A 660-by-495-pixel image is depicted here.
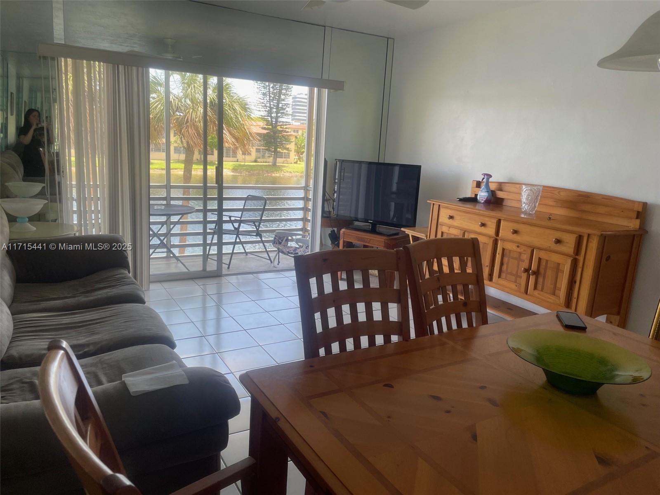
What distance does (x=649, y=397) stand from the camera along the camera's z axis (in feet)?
4.03

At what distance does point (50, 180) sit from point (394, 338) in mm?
2855

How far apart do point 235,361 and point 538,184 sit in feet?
8.74

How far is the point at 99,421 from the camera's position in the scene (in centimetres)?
91

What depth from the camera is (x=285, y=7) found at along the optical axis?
4.30m

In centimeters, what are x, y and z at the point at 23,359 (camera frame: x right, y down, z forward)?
(-125, 46, 190)

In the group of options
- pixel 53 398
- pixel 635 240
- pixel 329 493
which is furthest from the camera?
pixel 635 240

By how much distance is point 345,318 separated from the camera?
148 inches

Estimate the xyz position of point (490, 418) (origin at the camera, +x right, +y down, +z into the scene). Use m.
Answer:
(0.37, 0.39, 1.08)

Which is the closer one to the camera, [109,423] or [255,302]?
[109,423]

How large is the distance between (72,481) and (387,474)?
0.98 meters

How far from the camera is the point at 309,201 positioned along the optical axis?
215 inches

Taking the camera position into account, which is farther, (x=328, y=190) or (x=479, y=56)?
(x=328, y=190)

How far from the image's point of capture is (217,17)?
14.3 ft

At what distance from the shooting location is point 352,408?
1.07 meters

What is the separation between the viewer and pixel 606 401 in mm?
1190

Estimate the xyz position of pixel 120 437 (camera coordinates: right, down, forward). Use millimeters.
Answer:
(-618, 562, 1378)

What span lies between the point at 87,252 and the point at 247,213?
7.34ft

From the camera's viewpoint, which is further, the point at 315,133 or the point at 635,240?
the point at 315,133

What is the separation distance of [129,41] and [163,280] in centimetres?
216

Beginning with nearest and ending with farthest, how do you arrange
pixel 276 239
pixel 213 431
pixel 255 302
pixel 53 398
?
pixel 53 398
pixel 213 431
pixel 255 302
pixel 276 239

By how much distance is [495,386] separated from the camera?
1.23m

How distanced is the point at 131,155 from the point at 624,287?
3850 mm
